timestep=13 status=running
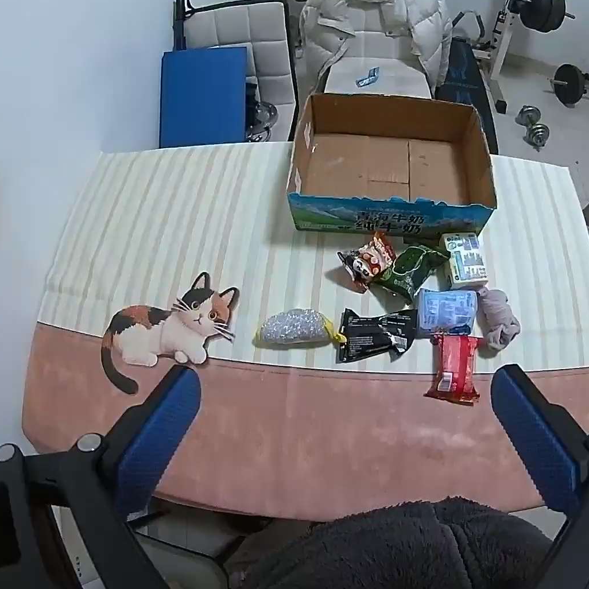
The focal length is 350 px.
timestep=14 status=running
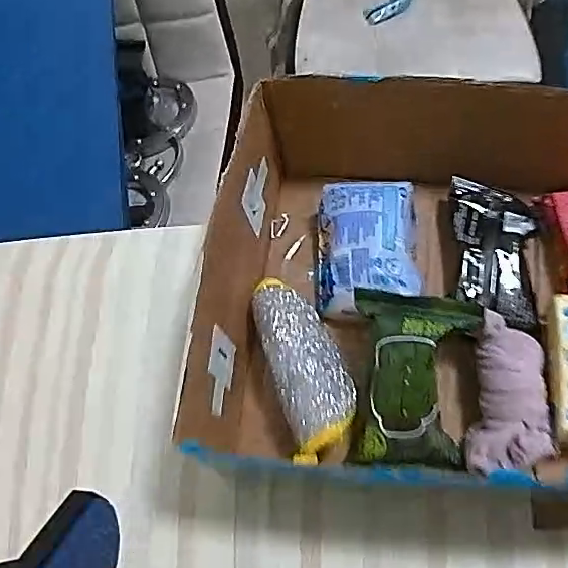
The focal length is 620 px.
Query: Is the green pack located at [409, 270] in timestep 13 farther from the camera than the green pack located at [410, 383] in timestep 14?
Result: yes
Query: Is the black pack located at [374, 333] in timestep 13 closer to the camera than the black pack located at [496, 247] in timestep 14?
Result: no
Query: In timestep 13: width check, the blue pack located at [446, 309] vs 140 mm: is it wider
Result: no
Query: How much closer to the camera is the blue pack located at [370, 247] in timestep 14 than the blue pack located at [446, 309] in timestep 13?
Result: 114 mm
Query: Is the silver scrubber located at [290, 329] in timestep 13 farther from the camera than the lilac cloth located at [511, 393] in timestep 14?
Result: yes
